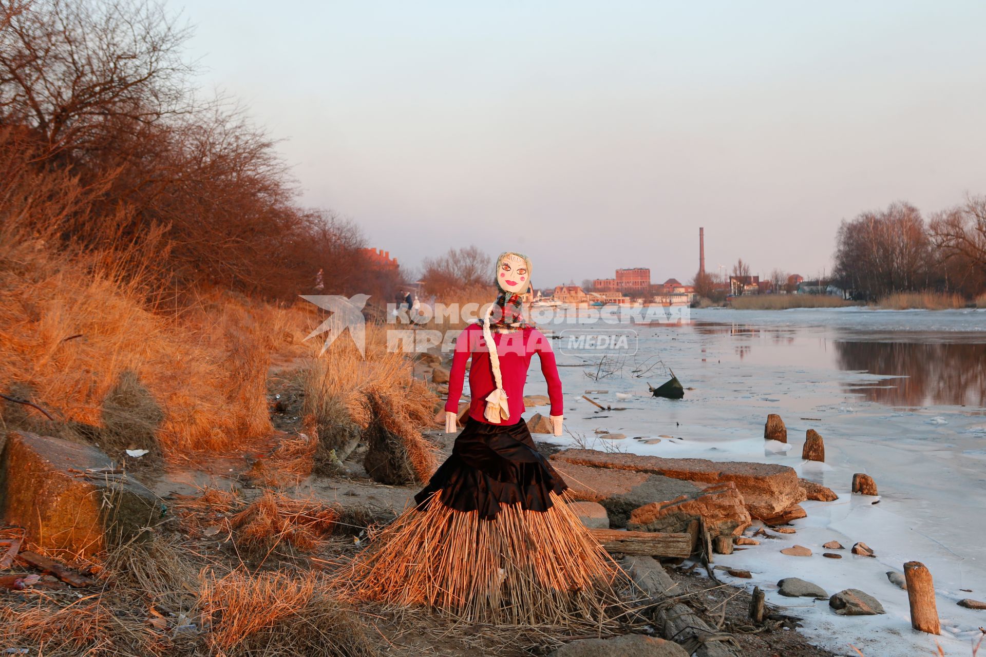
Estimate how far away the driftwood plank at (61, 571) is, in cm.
339.3
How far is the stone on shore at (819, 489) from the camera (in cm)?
583.2
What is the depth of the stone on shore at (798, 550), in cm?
465.2
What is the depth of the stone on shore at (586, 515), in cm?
472.9
